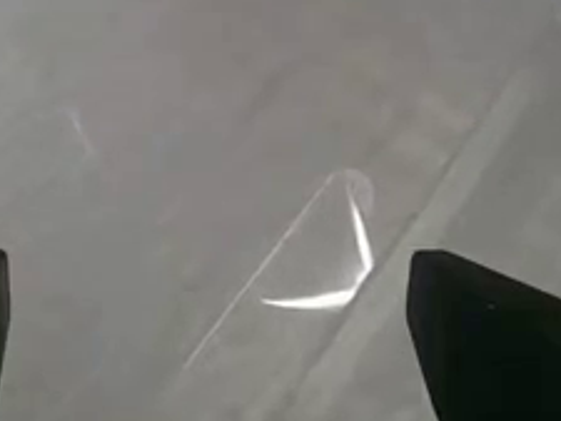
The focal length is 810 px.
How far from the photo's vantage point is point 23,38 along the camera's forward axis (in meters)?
0.228

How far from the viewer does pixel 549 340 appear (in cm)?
8.4

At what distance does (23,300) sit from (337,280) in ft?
0.271

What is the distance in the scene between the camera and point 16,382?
0.650 feet

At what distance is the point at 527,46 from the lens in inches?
9.98

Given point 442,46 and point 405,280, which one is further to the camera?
point 442,46

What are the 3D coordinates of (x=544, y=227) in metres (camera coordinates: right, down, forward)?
(0.071, 0.004, 0.235)

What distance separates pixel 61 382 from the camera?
20.0 centimetres

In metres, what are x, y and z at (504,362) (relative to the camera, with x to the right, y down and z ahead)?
(0.023, 0.016, 0.090)

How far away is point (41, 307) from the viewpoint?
0.673 ft

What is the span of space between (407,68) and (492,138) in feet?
0.102

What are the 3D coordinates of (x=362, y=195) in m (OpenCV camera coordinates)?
(0.022, -0.005, 0.229)

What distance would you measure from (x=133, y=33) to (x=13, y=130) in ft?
0.152

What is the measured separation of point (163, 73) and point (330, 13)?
5.5cm

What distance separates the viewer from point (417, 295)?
0.111 meters

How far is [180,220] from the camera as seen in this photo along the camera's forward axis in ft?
0.717

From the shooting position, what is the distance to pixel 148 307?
210mm

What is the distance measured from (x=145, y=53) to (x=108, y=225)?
0.176 feet

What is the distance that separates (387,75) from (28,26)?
10.7 centimetres
